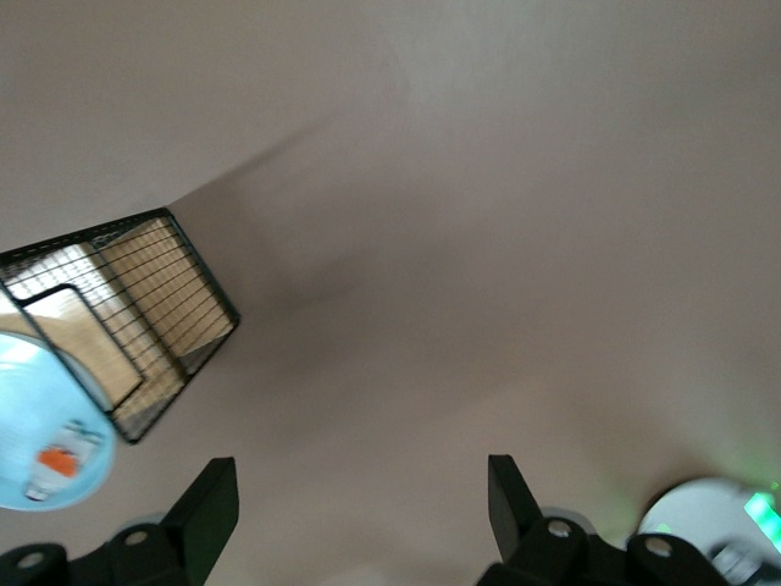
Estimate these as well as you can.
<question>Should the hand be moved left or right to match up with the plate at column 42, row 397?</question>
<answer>I'd say left.</answer>
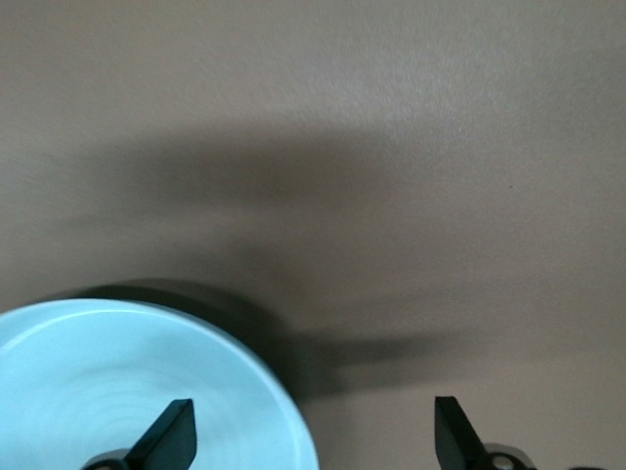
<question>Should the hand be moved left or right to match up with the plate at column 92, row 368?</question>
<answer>I'd say left.</answer>
